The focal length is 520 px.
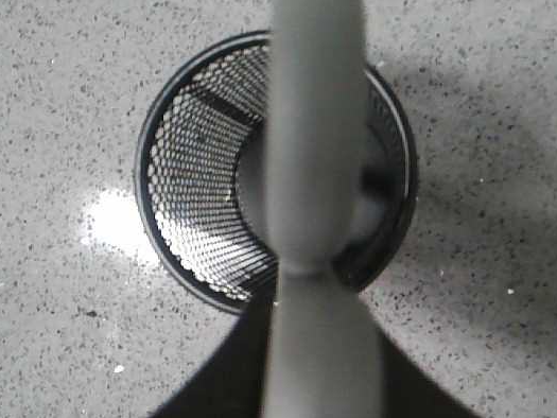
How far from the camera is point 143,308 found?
0.897 feet

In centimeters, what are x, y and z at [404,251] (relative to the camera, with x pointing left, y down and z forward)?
(-6.1, 2.1, 24.9)

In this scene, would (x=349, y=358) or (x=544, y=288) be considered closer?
(x=349, y=358)

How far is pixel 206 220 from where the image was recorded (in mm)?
227

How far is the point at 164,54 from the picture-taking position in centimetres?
27.3

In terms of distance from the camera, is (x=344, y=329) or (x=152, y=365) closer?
(x=344, y=329)

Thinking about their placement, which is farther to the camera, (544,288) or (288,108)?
(544,288)

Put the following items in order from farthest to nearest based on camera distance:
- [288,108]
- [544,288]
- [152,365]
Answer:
[152,365] > [544,288] > [288,108]

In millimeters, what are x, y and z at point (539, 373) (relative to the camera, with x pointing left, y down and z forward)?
(-119, 75, 236)

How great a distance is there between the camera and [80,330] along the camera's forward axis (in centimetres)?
28.0

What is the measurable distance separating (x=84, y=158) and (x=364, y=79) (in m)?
0.237

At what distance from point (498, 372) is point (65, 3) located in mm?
288

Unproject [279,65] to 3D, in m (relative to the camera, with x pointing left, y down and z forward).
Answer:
(0.000, -0.020, 0.073)

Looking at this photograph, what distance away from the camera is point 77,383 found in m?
0.280

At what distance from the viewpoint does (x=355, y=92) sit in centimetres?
7.2

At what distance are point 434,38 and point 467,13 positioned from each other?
0.063 feet

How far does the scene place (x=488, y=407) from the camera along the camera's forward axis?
24.0cm

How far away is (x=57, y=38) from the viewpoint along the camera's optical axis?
28.5 centimetres

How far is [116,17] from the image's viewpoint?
278mm

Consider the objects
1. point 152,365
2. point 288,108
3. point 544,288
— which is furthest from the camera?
point 152,365

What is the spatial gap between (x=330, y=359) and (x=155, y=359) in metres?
0.218

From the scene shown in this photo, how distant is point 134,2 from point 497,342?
0.249 m
